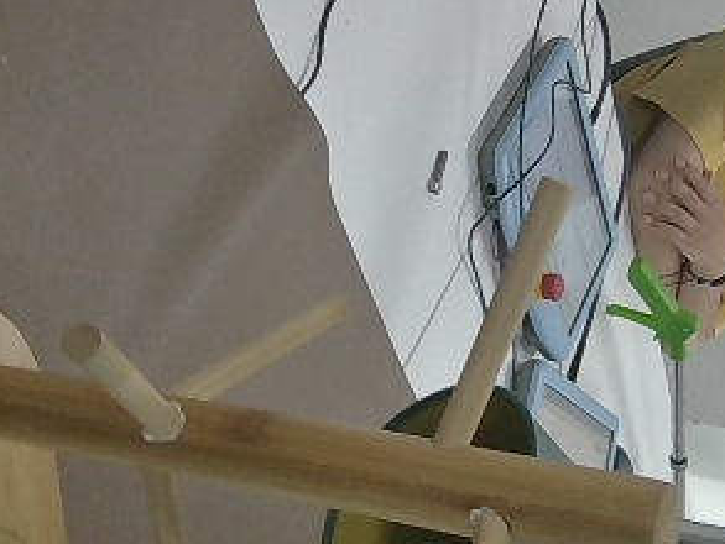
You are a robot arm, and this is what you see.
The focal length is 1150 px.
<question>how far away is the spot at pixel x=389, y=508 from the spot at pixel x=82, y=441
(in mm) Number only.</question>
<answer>110</answer>
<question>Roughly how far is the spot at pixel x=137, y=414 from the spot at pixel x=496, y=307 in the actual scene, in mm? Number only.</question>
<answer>107</answer>
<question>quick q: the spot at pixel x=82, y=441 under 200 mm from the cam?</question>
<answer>nope</answer>
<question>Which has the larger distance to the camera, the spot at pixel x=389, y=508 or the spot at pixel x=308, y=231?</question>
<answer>spot at pixel x=308, y=231</answer>
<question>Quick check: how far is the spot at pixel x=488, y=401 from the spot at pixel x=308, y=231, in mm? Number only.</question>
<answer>324</answer>
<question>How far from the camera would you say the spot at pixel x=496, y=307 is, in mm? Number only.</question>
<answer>317</answer>
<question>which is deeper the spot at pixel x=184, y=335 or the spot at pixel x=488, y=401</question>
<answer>spot at pixel x=184, y=335</answer>
